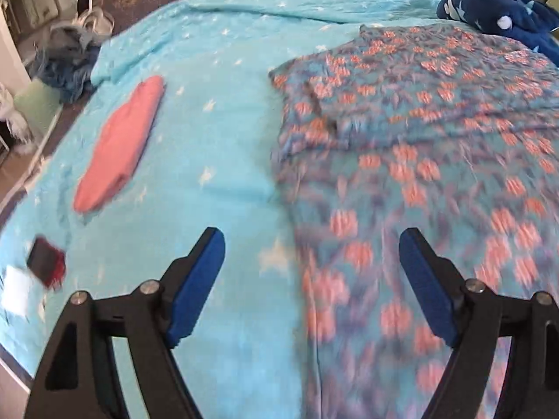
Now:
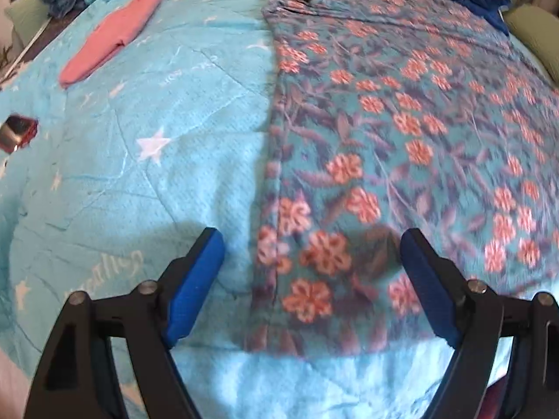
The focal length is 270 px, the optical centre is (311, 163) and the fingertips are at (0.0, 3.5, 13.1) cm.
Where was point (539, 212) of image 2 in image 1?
out of view
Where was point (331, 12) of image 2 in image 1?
[370, 138]
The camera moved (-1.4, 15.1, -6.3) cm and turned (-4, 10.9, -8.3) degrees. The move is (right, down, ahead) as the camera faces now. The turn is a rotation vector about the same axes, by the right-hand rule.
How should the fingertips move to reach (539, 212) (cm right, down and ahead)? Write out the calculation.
Same point in image 1: out of view, so can't triangulate
Estimated depth: about 13.9 cm
Right of the camera: about 16.3 cm
Down from the camera: about 3.5 cm
Offset = (right, down, depth) - fingertips = (16.3, 3.5, 13.9) - (0.0, 3.5, 13.1) = (16.3, 0.0, 0.8) cm
Between the fingers? no
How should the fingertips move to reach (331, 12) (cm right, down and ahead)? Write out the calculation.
Same point in image 1: (370, 138)
Lens distortion: too large to triangulate
Estimated depth: about 28.6 cm
Right of the camera: about 2.4 cm
Down from the camera: about -17.9 cm
Offset = (right, down, depth) - fingertips = (2.4, -17.9, 28.6) - (0.0, 3.5, 13.1) = (2.4, -21.4, 15.5) cm
Between the fingers? no
